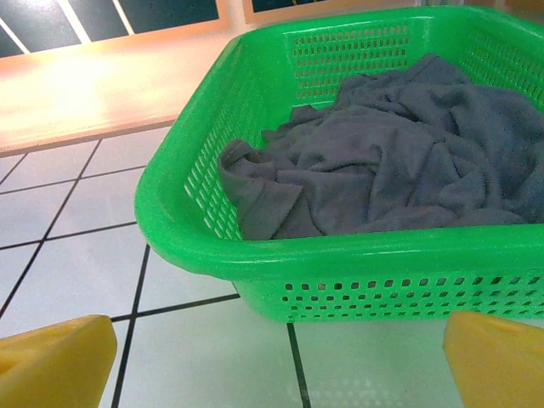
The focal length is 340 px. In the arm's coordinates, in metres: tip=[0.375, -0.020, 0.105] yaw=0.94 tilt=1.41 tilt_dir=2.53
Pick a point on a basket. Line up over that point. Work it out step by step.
Basket: at (255, 255)
Where the gripper would land: below the image
Offset right in the image ≈ -0.008 m
Offset up in the image ≈ 0.029 m
Image right, in the arm's axes = (cos(yaw), sin(yaw)) = (cos(0.94), sin(0.94)) = (0.590, 0.808)
Image up, in the arm's axes = (-sin(yaw), cos(yaw)) = (-0.808, 0.590)
Move = offset right * image right + offset up * image up = -0.008 * (0.590, 0.808) + 0.029 * (-0.808, 0.590) = (-0.028, 0.011) m
Target = tip + move = (0.375, -0.020) + (-0.028, 0.011) = (0.347, -0.009) m
Length of the move = sqrt((-0.028)^2 + 0.011^2) = 0.030 m
Lined up before the move (within 0.02 m)? 0.030 >= 0.02, so no
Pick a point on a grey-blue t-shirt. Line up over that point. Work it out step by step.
Grey-blue t-shirt: at (399, 166)
Where the gripper would land: below the image
Offset right in the image ≈ 0.078 m
Offset up in the image ≈ 0.139 m
Image right, in the arm's axes = (cos(yaw), sin(yaw)) = (cos(0.94), sin(0.94)) = (0.590, 0.808)
Image up, in the arm's axes = (-sin(yaw), cos(yaw)) = (-0.808, 0.590)
Move = offset right * image right + offset up * image up = 0.078 * (0.590, 0.808) + 0.139 * (-0.808, 0.590) = (-0.066, 0.145) m
Target = tip + move = (0.375, -0.020) + (-0.066, 0.145) = (0.309, 0.125) m
Length of the move = sqrt((-0.066)^2 + 0.145^2) = 0.159 m
Lined up before the move (within 0.02 m)? 0.159 >= 0.02, so no
